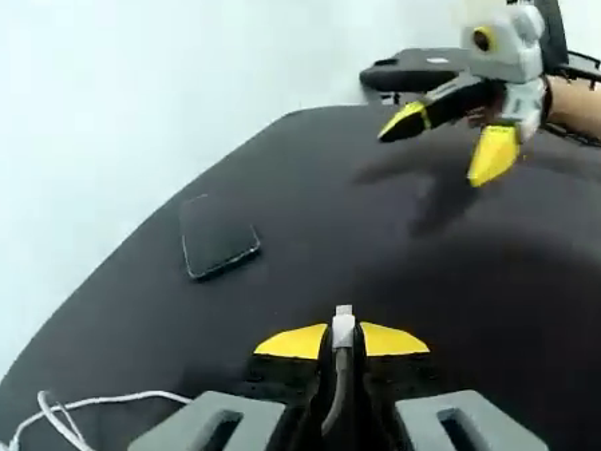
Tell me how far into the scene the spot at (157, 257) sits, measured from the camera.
12.2 in
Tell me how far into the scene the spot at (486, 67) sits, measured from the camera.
7.8 in
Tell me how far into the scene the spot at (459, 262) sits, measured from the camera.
7.9 in
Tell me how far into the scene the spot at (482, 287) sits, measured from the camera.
7.0 in
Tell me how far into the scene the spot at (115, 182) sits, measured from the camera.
13.5 in
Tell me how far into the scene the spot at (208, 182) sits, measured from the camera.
17.4 in
